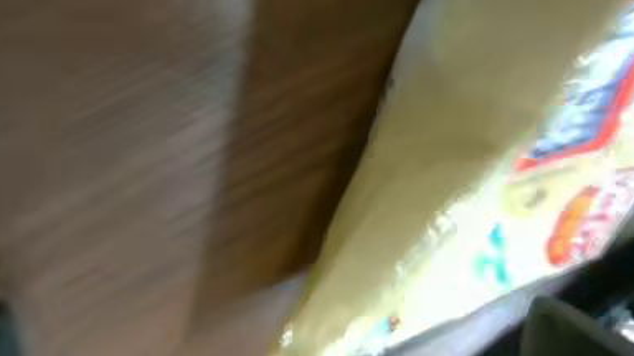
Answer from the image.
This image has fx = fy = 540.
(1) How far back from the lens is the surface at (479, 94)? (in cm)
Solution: 9.7
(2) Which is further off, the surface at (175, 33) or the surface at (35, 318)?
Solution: surface at (35, 318)
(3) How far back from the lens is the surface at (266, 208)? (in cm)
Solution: 12.5
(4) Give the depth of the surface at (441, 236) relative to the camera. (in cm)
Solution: 11.0
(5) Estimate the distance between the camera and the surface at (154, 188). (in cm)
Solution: 9.8
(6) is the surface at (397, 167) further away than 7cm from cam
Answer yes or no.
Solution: Yes
